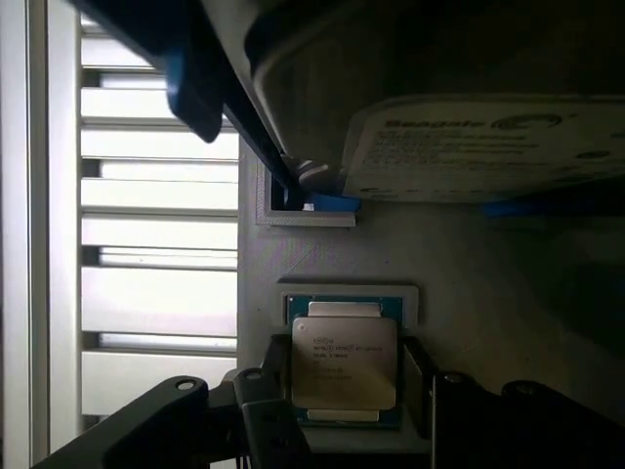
> Could you check if point <368, 238> is closer to the camera than 20cm?
yes
> Estimate depth: point <210, 180>. Answer in centimeters. Number only.
17.2
> nearer the camera? point <25, 296> or point <302, 132>
point <302, 132>
> At what distance from the camera does point <278, 251> appear? Answer in centimeters. Number only.
16.4
